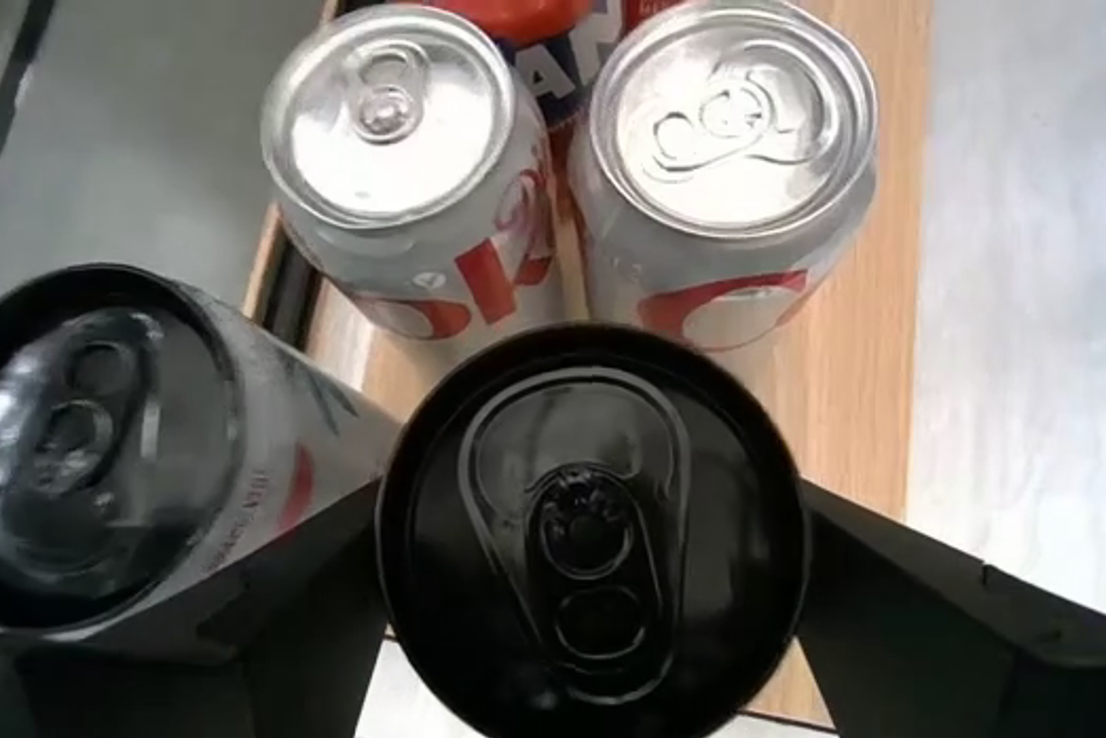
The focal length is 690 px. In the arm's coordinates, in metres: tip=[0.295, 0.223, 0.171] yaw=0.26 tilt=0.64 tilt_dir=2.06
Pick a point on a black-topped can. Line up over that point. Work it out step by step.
Black-topped can: at (595, 538)
Going straight down, the gripper lands at: (577, 507)
Gap right in the picture ≈ 0.004 m
Gap up in the picture ≈ -0.006 m
Picture right, in the arm's axes = (cos(yaw), sin(yaw)) = (cos(0.26), sin(0.26)) = (0.966, 0.257)
Picture up, in the arm's axes = (-sin(yaw), cos(yaw)) = (-0.257, 0.966)
Move = gap right * picture right + gap up * picture up = 0.004 * (0.966, 0.257) + (-0.006) * (-0.257, 0.966) = (0.005, -0.005) m
Target = tip + move = (0.295, 0.223) + (0.005, -0.005) = (0.300, 0.218) m
Length of the move = sqrt(0.005^2 + (-0.005)^2) = 0.007 m
Lined up to begin with (within 0.02 m)? 0.007 < 0.02, so yes
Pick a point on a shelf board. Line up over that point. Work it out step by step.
Shelf board: at (880, 318)
Going straight down, the gripper lands at: (577, 507)
Gap right in the picture ≈ 0.096 m
Gap up in the picture ≈ 0.077 m
Picture right, in the arm's axes = (cos(yaw), sin(yaw)) = (cos(0.26), sin(0.26)) = (0.966, 0.257)
Picture up, in the arm's axes = (-sin(yaw), cos(yaw)) = (-0.257, 0.966)
Move = gap right * picture right + gap up * picture up = 0.096 * (0.966, 0.257) + 0.077 * (-0.257, 0.966) = (0.073, 0.099) m
Target = tip + move = (0.295, 0.223) + (0.073, 0.099) = (0.368, 0.322) m
Length of the move = sqrt(0.073^2 + 0.099^2) = 0.123 m
Lined up to begin with (within 0.02 m)? 0.123 >= 0.02, so no
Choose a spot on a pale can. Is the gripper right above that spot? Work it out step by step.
Pale can: at (72, 443)
Going straight down, the gripper lands at: (577, 507)
Gap right in the picture ≈ -0.070 m
Gap up in the picture ≈ 0.007 m
Picture right, in the arm's axes = (cos(yaw), sin(yaw)) = (cos(0.26), sin(0.26)) = (0.966, 0.257)
Picture up, in the arm's axes = (-sin(yaw), cos(yaw)) = (-0.257, 0.966)
Move = gap right * picture right + gap up * picture up = -0.070 * (0.966, 0.257) + 0.007 * (-0.257, 0.966) = (-0.069, -0.011) m
Target = tip + move = (0.295, 0.223) + (-0.069, -0.011) = (0.226, 0.212) m
Length of the move = sqrt((-0.069)^2 + (-0.011)^2) = 0.070 m
Lined up (within 0.02 m)? 0.070 >= 0.02, so no
